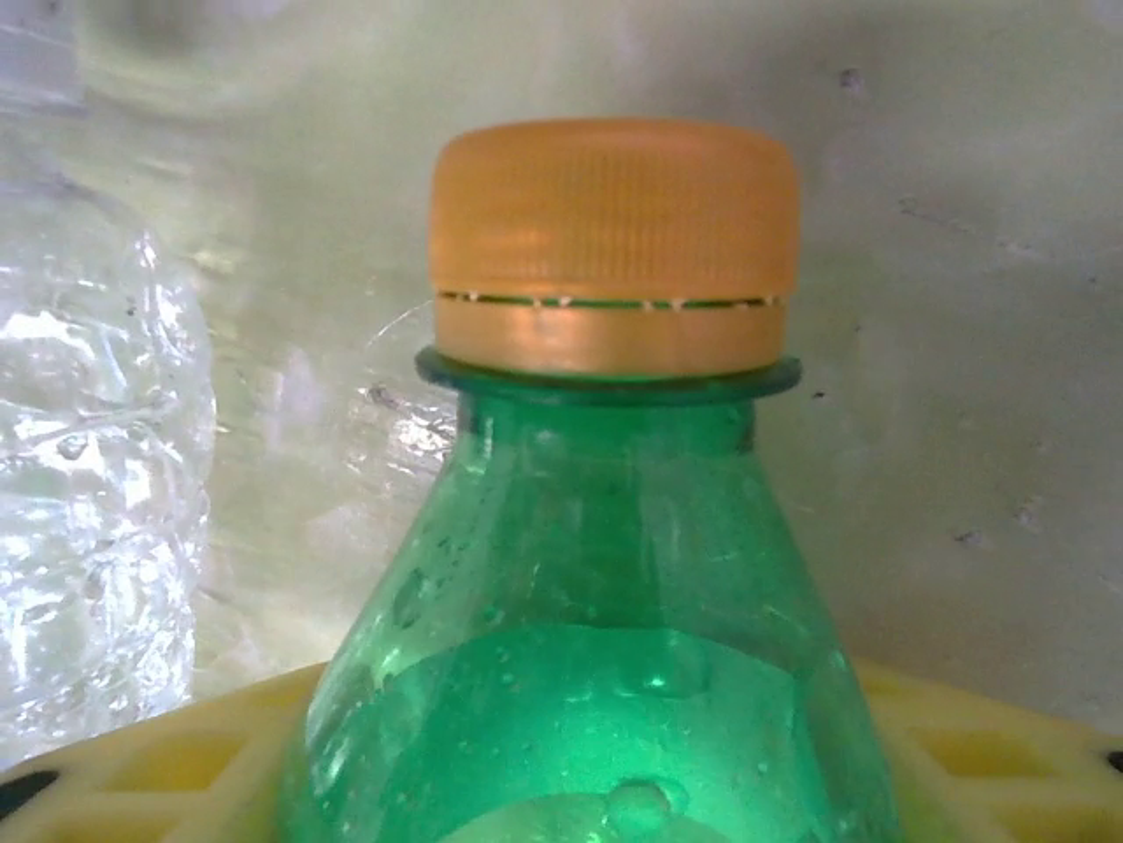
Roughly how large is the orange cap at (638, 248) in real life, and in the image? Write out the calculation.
Physical size ~ 3.8 cm
Endpoints: (430, 248), (797, 248)
Apparent size = 797 - 430 = 367 px
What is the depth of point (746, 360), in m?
0.07
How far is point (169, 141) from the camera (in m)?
0.10
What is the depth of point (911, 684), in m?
0.08
